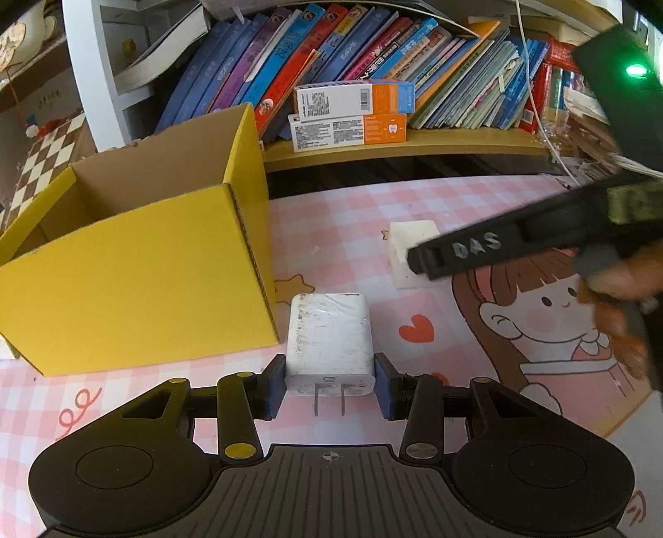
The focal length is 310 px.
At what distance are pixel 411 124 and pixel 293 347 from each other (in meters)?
0.393

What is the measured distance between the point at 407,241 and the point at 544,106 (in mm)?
447

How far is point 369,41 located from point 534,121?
327mm

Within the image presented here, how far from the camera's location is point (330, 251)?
0.886 ft

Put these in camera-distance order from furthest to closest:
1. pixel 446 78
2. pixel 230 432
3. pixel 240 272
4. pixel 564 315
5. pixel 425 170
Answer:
pixel 425 170
pixel 446 78
pixel 564 315
pixel 240 272
pixel 230 432

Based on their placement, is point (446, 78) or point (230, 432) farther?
point (446, 78)

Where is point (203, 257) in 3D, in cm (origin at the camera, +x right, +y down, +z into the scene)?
(-6.2, -1.4, 14.1)

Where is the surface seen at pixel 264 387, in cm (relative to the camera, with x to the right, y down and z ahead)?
(-2.4, 3.6, 10.4)

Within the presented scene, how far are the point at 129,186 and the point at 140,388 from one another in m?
0.236

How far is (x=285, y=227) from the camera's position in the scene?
302mm

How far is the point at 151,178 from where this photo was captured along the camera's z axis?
0.290 meters

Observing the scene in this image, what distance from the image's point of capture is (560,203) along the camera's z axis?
0.085 m

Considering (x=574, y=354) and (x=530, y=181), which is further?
(x=530, y=181)

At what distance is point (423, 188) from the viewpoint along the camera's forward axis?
345 mm

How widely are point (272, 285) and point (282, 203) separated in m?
0.153

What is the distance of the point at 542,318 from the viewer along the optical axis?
0.649ft

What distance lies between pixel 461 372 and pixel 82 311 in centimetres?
23.9

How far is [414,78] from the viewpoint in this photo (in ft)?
1.149

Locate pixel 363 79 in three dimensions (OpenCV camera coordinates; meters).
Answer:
(0.039, -0.260, 0.326)

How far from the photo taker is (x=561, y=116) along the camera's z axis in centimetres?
40.1

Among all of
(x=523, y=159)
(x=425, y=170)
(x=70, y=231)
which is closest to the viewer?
(x=70, y=231)

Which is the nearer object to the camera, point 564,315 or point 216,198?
point 216,198

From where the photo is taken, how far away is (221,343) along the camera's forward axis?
0.189 meters
